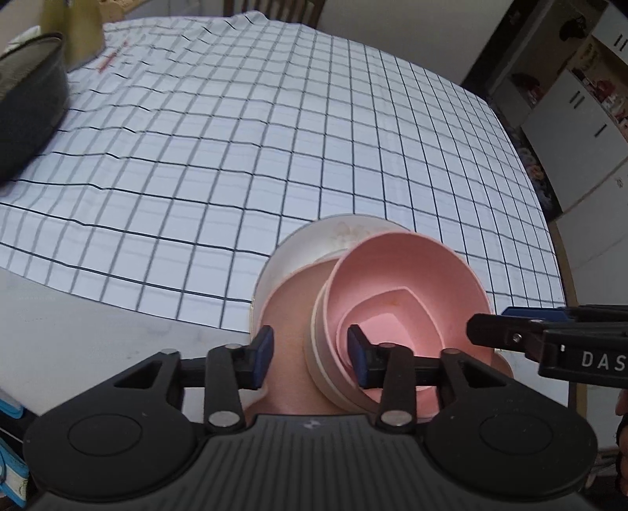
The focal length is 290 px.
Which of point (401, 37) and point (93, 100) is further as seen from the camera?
point (401, 37)

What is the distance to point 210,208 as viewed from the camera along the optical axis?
28.2 centimetres

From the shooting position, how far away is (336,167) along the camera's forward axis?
0.345 meters

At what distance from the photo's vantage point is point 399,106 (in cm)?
44.9

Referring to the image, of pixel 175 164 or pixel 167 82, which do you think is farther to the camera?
pixel 167 82

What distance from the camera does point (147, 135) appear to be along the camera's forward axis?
0.998ft

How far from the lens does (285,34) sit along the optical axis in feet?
1.636

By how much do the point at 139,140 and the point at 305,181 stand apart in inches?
8.58

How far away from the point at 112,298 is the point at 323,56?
21.67 inches

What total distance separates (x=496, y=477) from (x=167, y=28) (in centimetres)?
78.3

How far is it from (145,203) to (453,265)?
285mm

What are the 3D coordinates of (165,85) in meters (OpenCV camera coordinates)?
(-0.223, -0.271, 0.352)

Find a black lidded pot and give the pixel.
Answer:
(28, 106)

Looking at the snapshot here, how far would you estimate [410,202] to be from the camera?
0.347 meters

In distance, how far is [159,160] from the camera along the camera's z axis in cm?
29.3

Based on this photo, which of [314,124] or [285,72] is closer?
[314,124]

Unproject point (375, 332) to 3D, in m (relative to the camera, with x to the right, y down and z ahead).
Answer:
(0.039, 0.043, 0.170)

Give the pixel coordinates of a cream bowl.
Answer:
[318,354]

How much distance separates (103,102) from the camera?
1.031 ft
